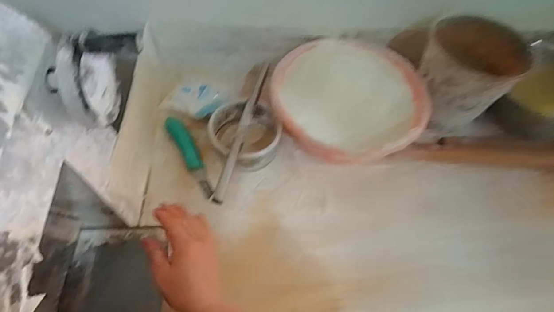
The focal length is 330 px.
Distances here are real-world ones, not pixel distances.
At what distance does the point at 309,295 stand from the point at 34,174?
379mm

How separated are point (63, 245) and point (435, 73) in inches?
24.82

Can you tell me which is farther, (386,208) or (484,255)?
(484,255)

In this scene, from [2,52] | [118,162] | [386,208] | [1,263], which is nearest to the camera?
[1,263]

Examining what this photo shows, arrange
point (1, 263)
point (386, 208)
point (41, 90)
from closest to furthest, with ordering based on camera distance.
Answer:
point (1, 263) → point (41, 90) → point (386, 208)

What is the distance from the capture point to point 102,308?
46.1 cm

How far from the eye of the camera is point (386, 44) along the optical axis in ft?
2.091

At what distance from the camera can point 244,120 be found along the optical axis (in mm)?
564

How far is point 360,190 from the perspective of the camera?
1.870 ft

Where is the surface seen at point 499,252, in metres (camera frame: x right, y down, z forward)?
(0.389, 0.169, 0.569)

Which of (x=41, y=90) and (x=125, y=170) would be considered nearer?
(x=41, y=90)

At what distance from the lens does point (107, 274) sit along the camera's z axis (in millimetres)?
487

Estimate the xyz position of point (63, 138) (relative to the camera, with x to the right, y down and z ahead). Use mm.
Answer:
(-224, -19, 342)

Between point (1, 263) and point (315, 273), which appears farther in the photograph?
point (315, 273)

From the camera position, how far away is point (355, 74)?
23.26 inches

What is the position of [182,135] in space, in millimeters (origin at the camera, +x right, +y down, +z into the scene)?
(-177, -38, 607)

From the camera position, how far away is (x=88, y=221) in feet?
1.611

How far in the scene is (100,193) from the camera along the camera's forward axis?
1.382ft

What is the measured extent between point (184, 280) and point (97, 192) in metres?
0.161

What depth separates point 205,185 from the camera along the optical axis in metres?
0.572

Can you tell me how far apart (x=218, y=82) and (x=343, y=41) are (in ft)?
0.861

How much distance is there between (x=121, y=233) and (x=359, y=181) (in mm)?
403

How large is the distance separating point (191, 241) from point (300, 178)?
242 millimetres
